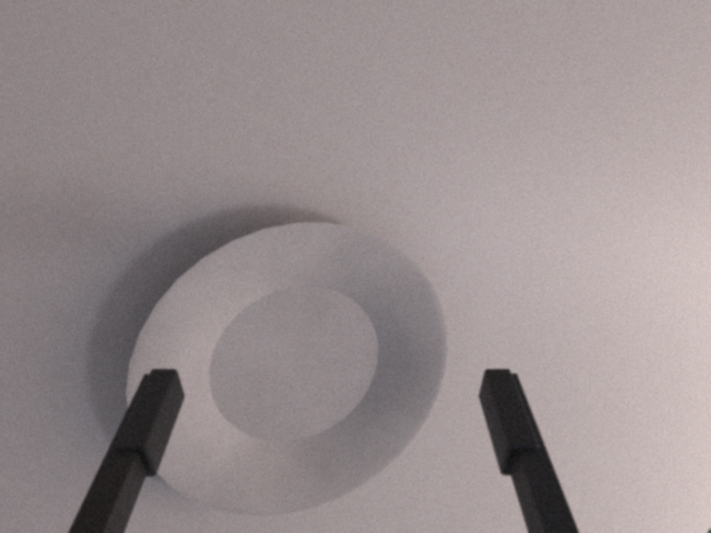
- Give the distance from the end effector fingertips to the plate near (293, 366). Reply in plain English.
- That's about 10.4 centimetres.
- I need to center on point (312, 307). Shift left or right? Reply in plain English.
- It's left for point (312, 307).
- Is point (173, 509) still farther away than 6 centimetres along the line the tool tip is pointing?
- No
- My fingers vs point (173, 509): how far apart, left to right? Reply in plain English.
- For point (173, 509): 8.5 centimetres left.
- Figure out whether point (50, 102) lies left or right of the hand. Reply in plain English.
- My answer: left.
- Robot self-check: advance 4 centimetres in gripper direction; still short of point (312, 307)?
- Yes
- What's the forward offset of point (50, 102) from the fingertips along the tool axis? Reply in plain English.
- 8.4 centimetres ahead.
